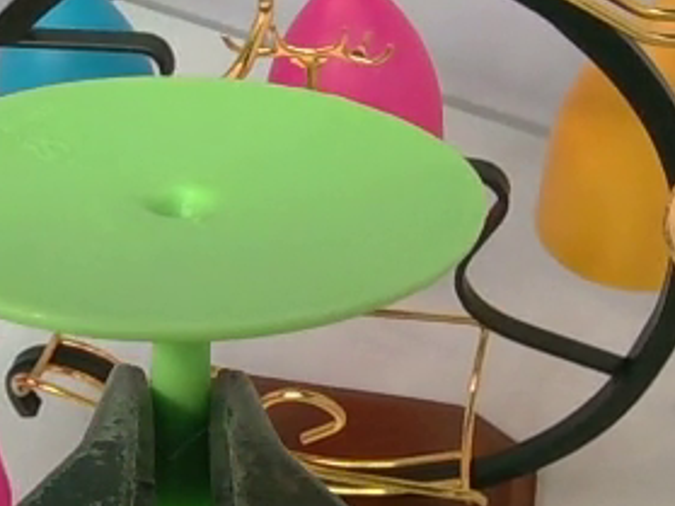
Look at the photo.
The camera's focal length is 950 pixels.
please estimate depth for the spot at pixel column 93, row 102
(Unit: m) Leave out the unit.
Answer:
0.139
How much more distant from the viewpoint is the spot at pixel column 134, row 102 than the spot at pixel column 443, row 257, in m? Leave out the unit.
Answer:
0.033
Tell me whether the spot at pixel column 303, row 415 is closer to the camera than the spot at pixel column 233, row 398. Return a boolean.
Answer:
False
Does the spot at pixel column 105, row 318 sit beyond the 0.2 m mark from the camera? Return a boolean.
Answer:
False
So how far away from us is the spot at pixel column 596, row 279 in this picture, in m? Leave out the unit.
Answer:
0.427
